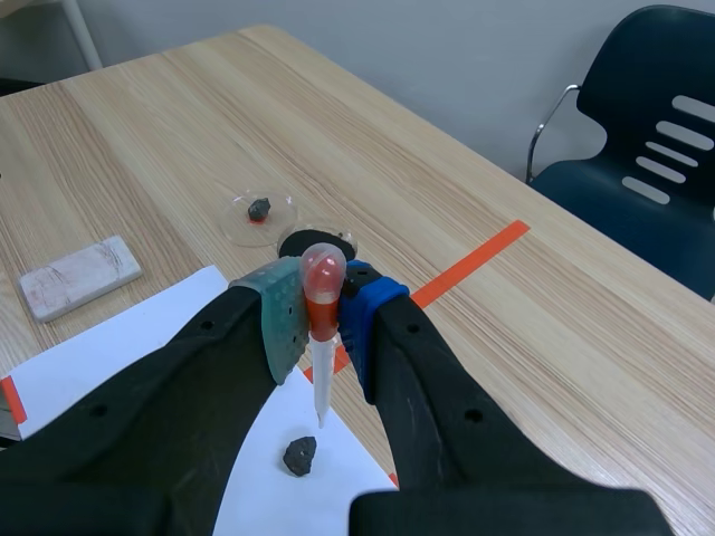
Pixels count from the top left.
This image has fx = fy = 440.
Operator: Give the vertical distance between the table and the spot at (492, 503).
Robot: 327 mm
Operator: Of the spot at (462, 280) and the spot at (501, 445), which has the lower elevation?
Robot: the spot at (462, 280)
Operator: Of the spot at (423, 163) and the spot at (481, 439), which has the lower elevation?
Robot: the spot at (423, 163)
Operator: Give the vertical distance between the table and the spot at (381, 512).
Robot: 327 mm
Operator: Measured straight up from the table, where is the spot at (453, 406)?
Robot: 311 mm
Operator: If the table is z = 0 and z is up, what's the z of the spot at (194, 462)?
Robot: 296 mm
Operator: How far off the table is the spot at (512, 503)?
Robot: 327 mm
